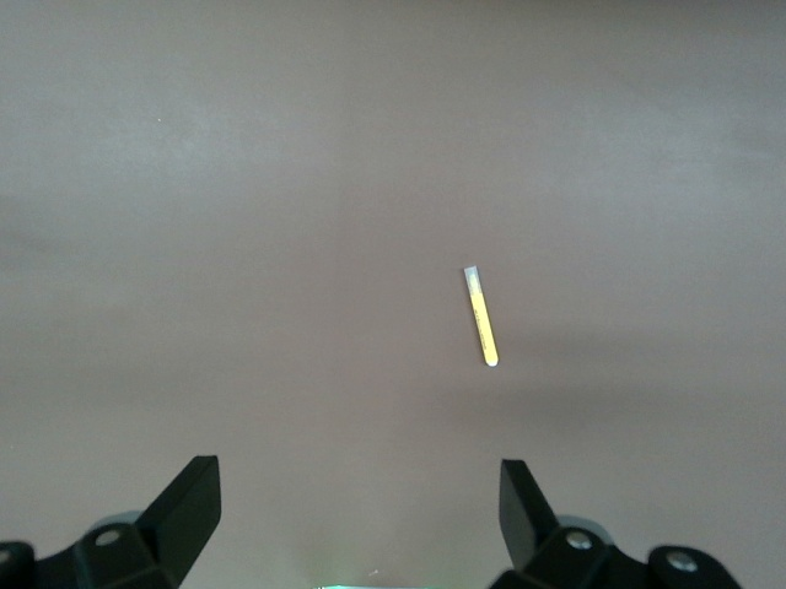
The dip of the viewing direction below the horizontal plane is 81 degrees.
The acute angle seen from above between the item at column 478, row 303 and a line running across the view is 75 degrees.
